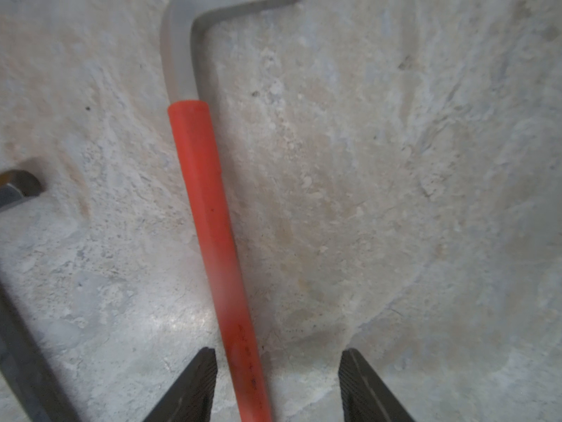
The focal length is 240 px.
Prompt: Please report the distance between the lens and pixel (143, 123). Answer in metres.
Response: 0.092 m.

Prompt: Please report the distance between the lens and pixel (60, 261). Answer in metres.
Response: 0.099 m.

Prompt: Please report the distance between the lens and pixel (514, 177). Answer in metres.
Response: 0.097 m.

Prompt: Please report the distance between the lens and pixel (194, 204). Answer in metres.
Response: 0.084 m.

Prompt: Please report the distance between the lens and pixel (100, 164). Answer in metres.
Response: 0.094 m.

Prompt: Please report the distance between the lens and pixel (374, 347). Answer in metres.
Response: 0.106 m.

